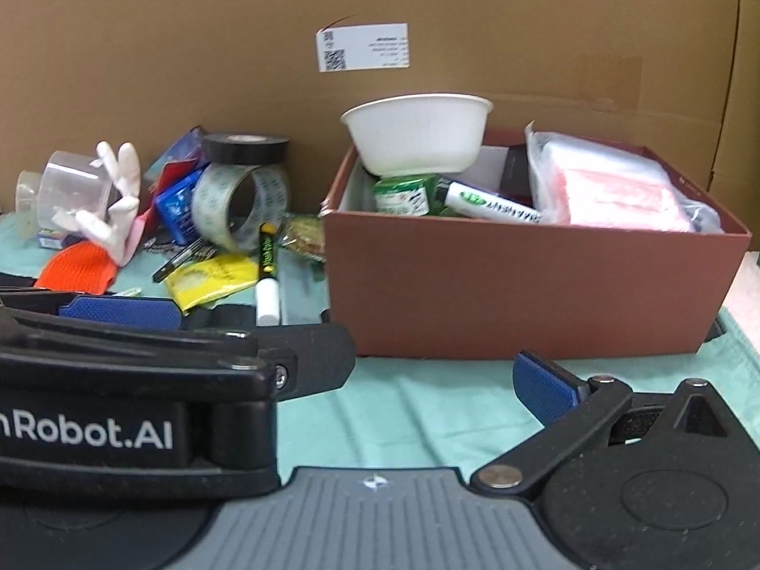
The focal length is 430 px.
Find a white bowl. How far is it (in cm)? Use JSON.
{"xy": [431, 132], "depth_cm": 27.7}
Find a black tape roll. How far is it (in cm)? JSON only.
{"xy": [221, 148], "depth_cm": 33.8}
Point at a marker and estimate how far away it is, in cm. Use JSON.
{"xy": [266, 289], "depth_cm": 31.9}
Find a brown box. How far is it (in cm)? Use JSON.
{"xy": [424, 287], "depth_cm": 23.8}
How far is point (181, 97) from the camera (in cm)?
36.5
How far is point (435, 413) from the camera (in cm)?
23.7
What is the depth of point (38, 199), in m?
0.362
